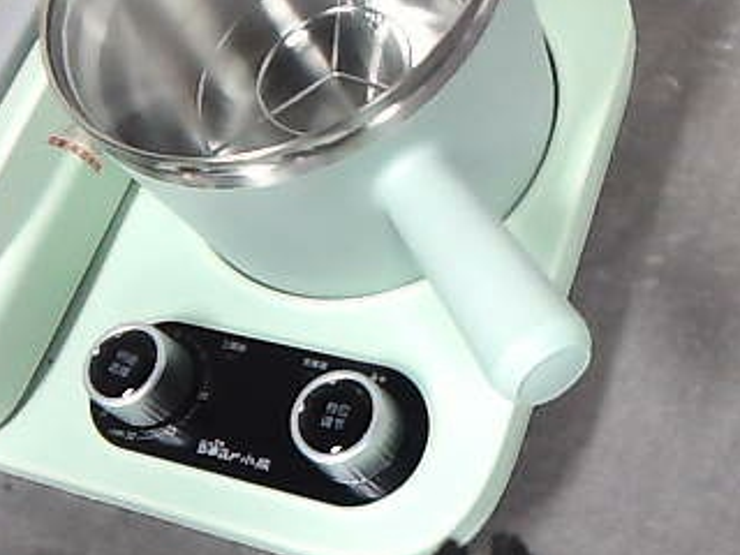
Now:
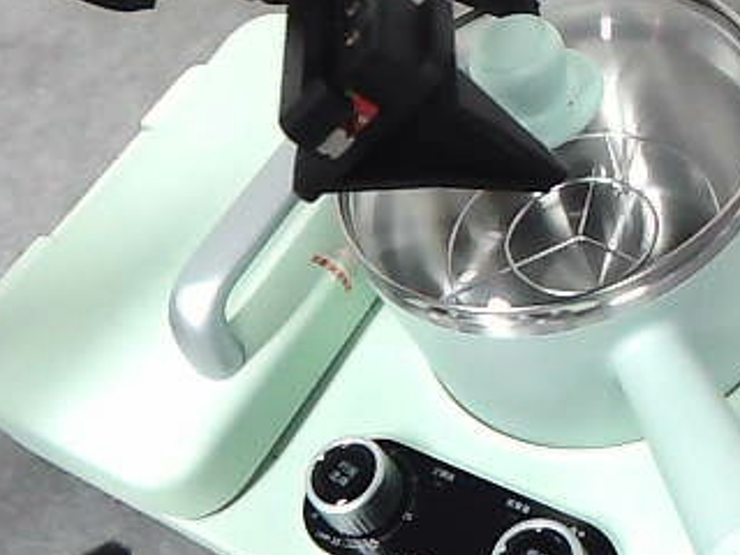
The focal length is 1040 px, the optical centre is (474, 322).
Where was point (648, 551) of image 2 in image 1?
[448, 382]
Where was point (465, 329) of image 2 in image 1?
[221, 184]
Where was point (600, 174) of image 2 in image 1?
[345, 4]
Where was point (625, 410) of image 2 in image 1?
[401, 245]
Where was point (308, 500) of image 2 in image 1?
[92, 399]
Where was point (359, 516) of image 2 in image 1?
[149, 405]
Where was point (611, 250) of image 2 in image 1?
[372, 84]
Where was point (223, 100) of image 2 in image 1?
out of view
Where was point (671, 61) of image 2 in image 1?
out of view
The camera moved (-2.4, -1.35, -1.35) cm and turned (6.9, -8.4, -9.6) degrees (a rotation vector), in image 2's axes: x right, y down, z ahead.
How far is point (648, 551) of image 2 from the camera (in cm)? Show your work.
Same point in image 1: (448, 382)
Lens distortion: small
With the camera's turn undone = (448, 382) rotated by (-6.9, 8.4, 9.6) degrees = (581, 517)
Shift in x = 581 - 648 = -67 px
Pixels from centre = 581 - 474 = 107 px
Depth = (focal length · move right - pixels from centre · move ahead) / shift = (1040 · (-2.4) - 107 · (-1.35)) / (-67) = (-2496 - (-144.45)) / (-67) = -2351.55 / (-67) = 35.1 cm
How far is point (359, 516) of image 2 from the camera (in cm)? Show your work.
Same point in image 1: (149, 405)
Lens distortion: small
With the camera's turn undone = (149, 405) rotated by (-6.9, 8.4, 9.6) degrees = (287, 485)
Shift in x = 287 - 359 = -72 px
Pixels from centre = 287 - 474 = -187 px
Depth = (focal length · move right - pixels from centre · move ahead) / shift = (1040 · (-2.4) - (-187) · (-1.35)) / (-72) = (-2496 - 252.45) / (-72) = -2748.45 / (-72) = 38.2 cm
